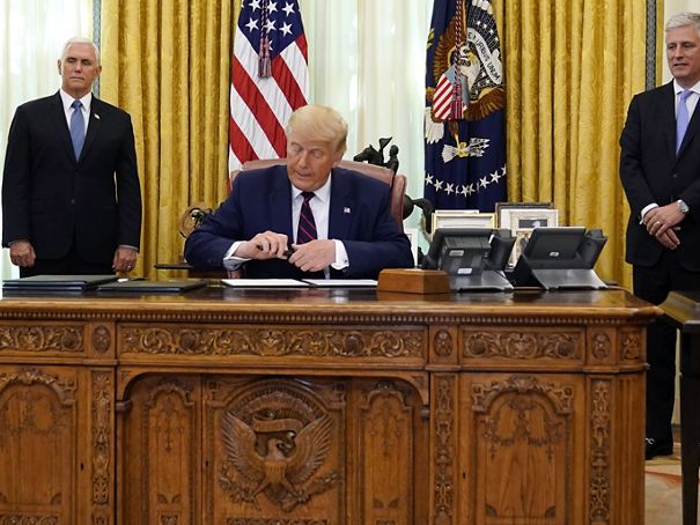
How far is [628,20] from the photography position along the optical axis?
20.9ft

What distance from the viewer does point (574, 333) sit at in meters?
3.07

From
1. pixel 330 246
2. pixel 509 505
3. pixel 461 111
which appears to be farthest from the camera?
pixel 461 111

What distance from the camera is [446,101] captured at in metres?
6.33

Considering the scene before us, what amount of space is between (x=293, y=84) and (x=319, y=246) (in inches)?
107

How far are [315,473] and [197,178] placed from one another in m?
3.69

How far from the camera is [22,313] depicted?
10.5 ft

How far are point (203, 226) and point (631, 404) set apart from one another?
1783 millimetres

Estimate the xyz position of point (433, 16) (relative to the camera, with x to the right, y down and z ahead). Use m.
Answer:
(0.44, -1.31, 6.40)

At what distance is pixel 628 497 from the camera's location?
3074 mm

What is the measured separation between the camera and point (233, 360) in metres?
3.17

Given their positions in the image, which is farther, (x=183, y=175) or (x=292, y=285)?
(x=183, y=175)

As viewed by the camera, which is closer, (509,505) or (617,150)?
(509,505)

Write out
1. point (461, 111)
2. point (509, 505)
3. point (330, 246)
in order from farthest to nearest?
1. point (461, 111)
2. point (330, 246)
3. point (509, 505)

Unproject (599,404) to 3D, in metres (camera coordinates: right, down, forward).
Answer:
(0.63, 0.35, 3.06)

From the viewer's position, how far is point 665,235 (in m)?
5.35

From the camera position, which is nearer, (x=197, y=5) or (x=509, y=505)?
(x=509, y=505)

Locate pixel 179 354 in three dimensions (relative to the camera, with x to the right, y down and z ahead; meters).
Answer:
(-0.45, 0.24, 3.18)

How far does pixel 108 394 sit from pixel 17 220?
8.42 ft

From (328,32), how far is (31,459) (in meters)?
4.04

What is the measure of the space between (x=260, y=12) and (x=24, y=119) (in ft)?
4.89

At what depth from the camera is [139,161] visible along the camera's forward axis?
665 centimetres

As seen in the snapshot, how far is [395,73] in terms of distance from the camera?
265 inches
